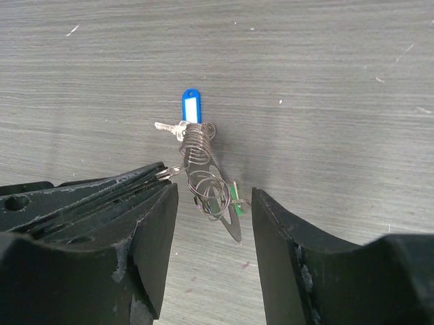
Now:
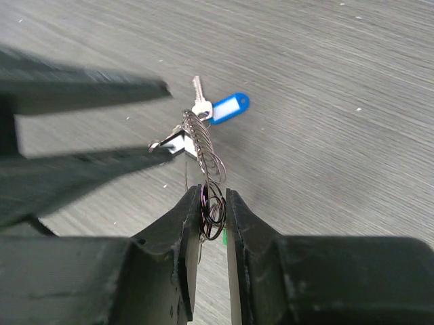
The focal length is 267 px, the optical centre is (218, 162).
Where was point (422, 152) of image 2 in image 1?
[344, 118]
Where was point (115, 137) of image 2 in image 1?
hidden
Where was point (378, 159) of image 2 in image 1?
[311, 137]
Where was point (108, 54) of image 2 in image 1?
[61, 131]
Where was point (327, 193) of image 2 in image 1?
[282, 181]
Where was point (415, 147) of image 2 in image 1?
[337, 116]
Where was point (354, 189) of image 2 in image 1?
[302, 169]
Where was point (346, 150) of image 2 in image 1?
[284, 139]
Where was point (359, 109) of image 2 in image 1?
[280, 101]
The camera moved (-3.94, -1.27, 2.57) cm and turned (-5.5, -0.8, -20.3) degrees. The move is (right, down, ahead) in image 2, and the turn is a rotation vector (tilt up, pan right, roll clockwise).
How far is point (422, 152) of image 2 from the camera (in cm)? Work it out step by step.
In image 1: (344, 118)
Lens distortion: small
Without the rotation = (344, 118) rotated by (5.5, 0.8, 20.3) degrees = (362, 140)
Parallax in x = 362 - 422 = -60 px
Pixels from centre = 362 - 218 = 144 px
Depth = (focal length * move right - pixels from centre * move ahead) / parallax = (267 * (-3.94) - 144 * 2.57) / (-60) = (-1051.98 - 370.08) / (-60) = -1422.06 / (-60) = 23.7 cm
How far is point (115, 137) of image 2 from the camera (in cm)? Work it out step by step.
In image 1: hidden, so can't triangulate
Estimated depth: about 31.5 cm
